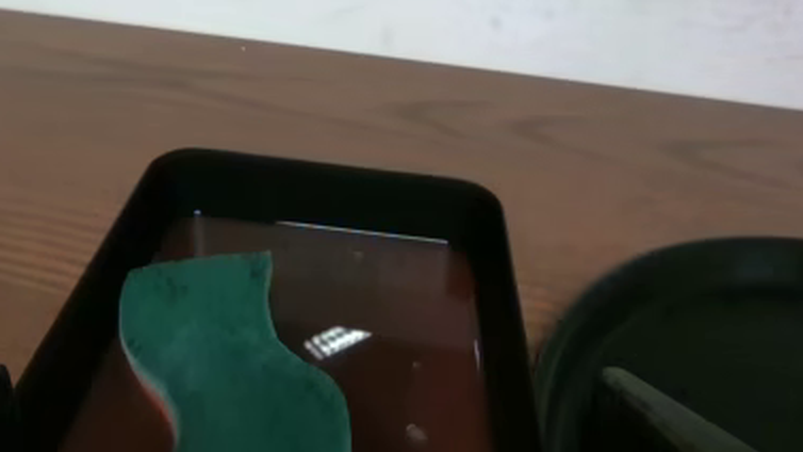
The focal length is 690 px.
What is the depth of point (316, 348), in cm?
32.0
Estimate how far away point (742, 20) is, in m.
0.534
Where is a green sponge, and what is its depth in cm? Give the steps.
Location: (250, 404)
Edges: (158, 407), (317, 370)
Apparent size = √((317 − 158)² + (407 − 370)²) = 163 px
True size ≈ 6.3 cm
Depth = focal length × true size / apparent size = 690 × 6.3 / 163 = 26.7 cm
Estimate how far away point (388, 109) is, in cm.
53.5
